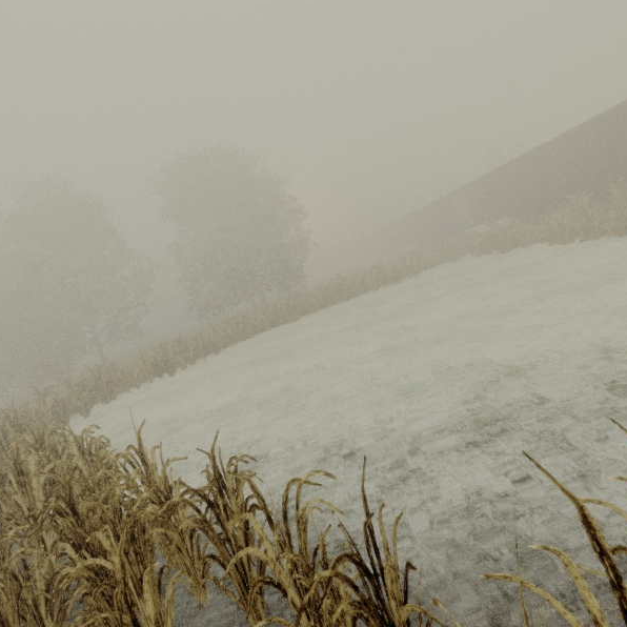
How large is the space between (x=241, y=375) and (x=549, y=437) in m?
12.0

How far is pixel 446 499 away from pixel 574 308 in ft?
25.8

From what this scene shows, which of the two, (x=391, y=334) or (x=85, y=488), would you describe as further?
(x=391, y=334)

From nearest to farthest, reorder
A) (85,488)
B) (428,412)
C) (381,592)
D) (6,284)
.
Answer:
1. (381,592)
2. (85,488)
3. (428,412)
4. (6,284)

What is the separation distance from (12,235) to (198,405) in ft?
92.6

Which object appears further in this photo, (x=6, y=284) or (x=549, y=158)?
(x=6, y=284)

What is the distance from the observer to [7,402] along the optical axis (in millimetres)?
28533

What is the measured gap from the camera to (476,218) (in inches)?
1154

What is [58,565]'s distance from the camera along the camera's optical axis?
3858mm

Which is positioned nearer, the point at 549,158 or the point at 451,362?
the point at 451,362

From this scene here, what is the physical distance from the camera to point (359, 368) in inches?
406

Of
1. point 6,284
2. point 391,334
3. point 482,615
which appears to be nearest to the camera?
point 482,615

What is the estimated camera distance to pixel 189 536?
11.7 feet

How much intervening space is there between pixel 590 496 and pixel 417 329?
30.5 feet

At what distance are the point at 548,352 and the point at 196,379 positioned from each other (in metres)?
14.6

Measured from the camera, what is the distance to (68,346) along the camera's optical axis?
1323 inches

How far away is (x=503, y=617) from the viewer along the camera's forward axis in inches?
107

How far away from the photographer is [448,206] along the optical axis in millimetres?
32888
